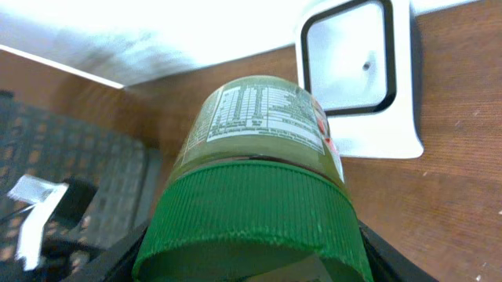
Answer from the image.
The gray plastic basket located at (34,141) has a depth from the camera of 37.5 centimeters.
